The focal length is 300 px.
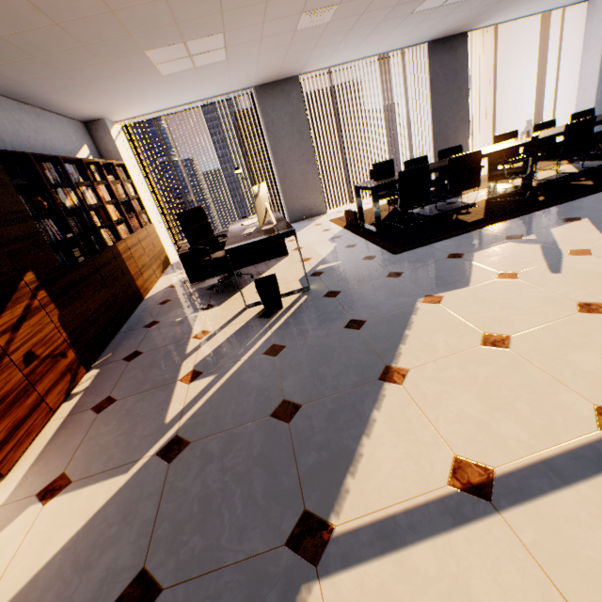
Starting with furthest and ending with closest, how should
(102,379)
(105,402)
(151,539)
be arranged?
(102,379) → (105,402) → (151,539)

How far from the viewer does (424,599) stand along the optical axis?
3.37 feet

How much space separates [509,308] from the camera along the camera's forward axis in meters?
2.34

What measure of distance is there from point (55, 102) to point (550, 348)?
659 cm

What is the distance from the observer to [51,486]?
188 cm

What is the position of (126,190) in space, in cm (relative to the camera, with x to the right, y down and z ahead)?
(-330, -209, 570)

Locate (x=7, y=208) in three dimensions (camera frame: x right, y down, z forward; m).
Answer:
(-2.69, -0.85, 2.76)

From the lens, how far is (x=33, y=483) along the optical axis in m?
1.95

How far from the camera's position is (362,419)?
1750 mm

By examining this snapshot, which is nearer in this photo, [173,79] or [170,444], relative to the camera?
[170,444]

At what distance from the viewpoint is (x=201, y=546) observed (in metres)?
1.35

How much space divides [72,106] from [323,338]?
18.1 ft

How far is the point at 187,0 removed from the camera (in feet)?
9.44

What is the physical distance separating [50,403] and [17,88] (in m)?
3.87

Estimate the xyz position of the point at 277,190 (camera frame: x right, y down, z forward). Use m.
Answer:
(-0.59, -2.84, 7.75)

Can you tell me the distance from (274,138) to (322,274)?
452 centimetres

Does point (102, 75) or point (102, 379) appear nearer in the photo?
point (102, 379)

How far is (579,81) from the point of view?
24.9 ft

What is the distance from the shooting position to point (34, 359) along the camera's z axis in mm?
2545

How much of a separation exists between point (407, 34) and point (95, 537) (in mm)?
8220

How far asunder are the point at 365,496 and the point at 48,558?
1.58 metres

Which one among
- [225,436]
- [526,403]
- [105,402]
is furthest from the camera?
[105,402]

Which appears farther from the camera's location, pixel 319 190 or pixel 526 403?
pixel 319 190
